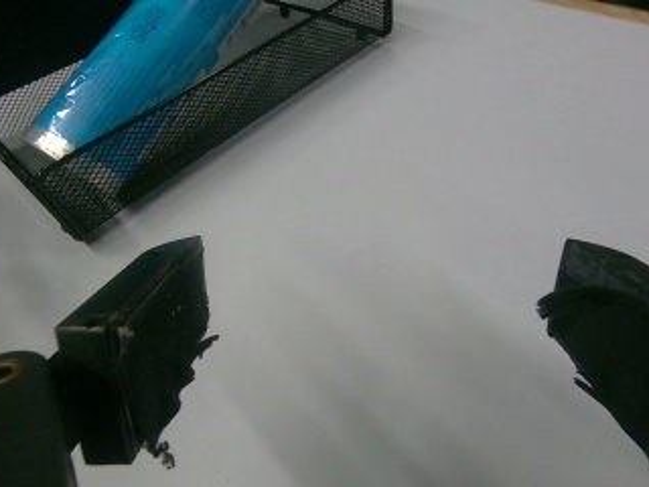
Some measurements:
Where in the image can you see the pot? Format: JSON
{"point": null}
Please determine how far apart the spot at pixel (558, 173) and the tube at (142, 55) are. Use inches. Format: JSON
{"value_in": 10.2}
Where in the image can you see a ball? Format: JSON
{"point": null}
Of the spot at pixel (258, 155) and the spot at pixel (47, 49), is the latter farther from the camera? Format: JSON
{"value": true}
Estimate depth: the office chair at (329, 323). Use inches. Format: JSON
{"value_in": null}
